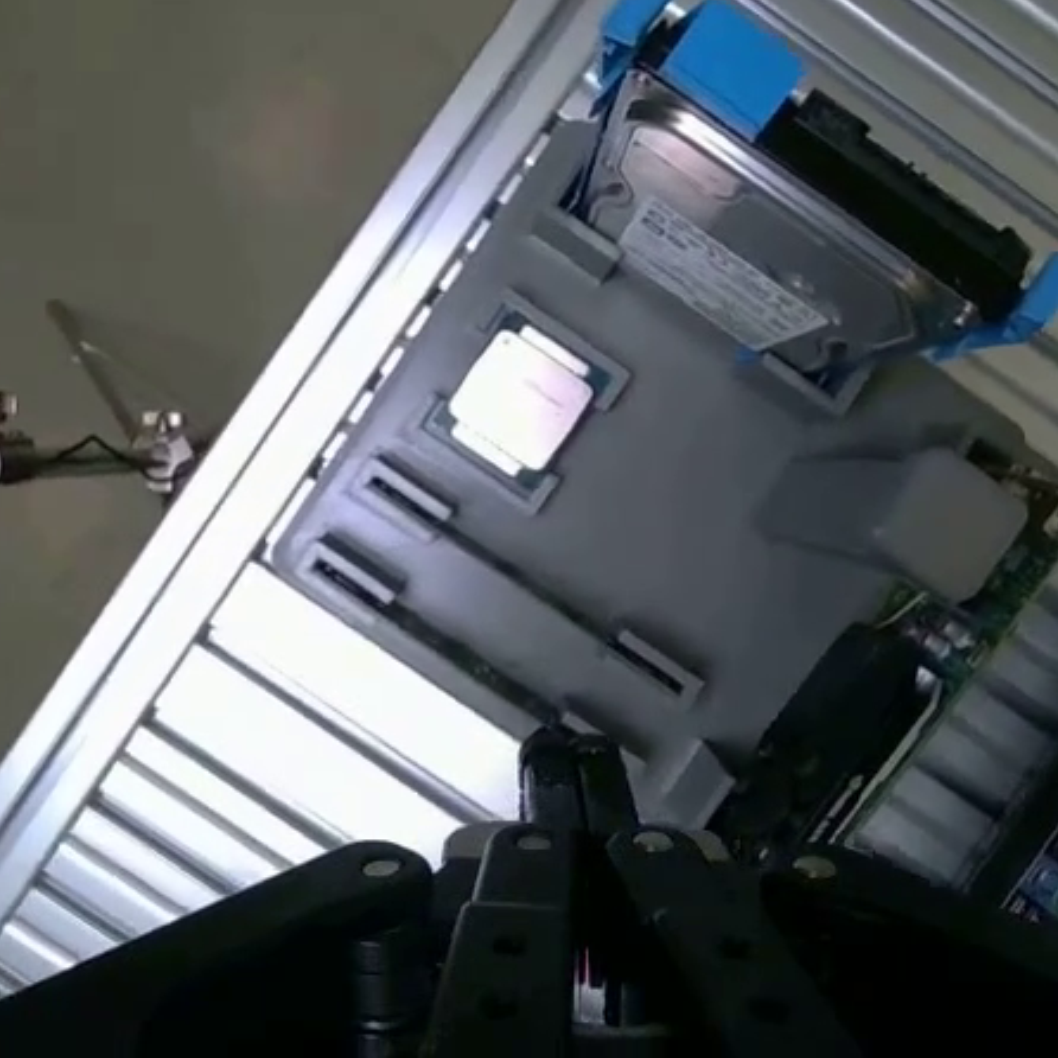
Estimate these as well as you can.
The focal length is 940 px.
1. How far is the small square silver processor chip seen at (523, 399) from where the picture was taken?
33.8 centimeters
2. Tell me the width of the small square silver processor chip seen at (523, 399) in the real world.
4.2 centimeters
